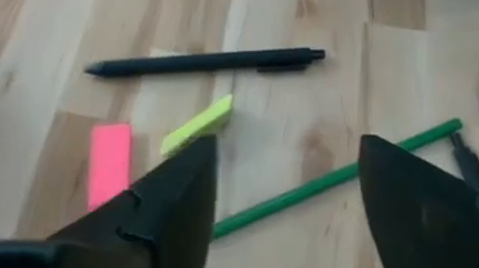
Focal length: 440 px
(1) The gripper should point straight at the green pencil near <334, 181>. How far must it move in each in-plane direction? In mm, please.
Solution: Jog 33 mm right and 81 mm down.
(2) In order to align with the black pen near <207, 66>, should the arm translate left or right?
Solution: Left, that's it.
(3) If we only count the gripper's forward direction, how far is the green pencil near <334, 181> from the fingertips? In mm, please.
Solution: 113 mm.
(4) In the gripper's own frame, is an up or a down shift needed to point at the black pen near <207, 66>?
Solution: It's down in the gripper's frame.
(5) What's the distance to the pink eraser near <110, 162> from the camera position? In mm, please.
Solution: Looks like 237 mm.
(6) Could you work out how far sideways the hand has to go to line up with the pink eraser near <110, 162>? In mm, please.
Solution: Approximately 90 mm left.
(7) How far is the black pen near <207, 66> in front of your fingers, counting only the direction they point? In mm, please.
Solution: 157 mm from the fingertips.
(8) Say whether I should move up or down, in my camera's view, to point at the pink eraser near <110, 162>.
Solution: Needs to go down.
